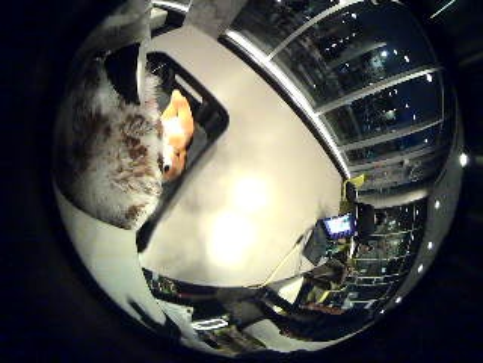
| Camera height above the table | 0.350 m. |
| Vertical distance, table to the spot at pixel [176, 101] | 0.097 m. |
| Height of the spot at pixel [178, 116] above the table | 0.079 m. |
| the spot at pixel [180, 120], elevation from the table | 0.081 m. |
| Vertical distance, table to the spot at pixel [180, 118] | 0.083 m. |
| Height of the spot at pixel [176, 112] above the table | 0.072 m. |
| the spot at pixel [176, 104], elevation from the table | 0.090 m. |
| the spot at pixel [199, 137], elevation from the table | 0.000 m. |
